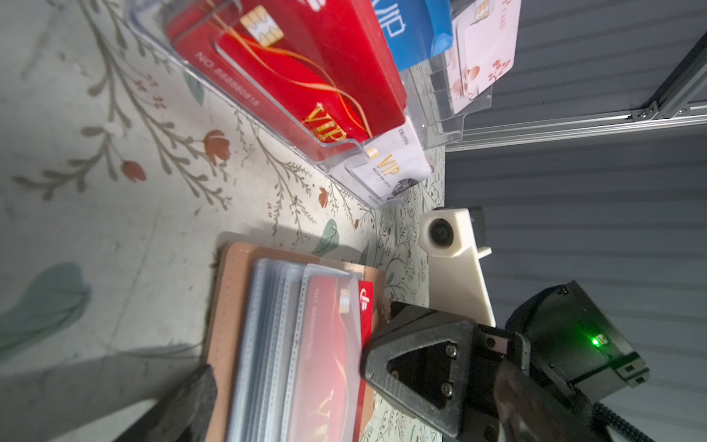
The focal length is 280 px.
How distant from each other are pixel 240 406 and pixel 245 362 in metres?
0.014

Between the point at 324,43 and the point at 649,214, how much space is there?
81.0cm

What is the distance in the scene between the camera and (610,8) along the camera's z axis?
430 millimetres

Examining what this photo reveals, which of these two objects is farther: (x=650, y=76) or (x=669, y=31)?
(x=650, y=76)

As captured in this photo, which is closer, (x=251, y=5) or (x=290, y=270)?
(x=251, y=5)

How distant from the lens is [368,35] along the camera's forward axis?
0.097 m

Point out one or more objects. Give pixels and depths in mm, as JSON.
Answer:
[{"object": "small green light", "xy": [594, 341], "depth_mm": 204}]

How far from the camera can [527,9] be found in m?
0.445

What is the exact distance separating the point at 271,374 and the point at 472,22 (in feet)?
0.668

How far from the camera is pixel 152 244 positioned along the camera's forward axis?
84 mm

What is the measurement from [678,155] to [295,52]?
87.3 centimetres

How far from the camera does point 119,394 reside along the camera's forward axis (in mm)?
76

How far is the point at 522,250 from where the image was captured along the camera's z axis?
0.678 m

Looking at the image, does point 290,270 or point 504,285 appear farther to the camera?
point 504,285

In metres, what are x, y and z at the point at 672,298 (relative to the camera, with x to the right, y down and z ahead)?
(0.623, 0.141, 0.555)

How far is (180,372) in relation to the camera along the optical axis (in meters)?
0.092

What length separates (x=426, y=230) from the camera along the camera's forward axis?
0.219 m

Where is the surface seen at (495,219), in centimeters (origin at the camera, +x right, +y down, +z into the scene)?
(35.8, -0.4, 71.7)
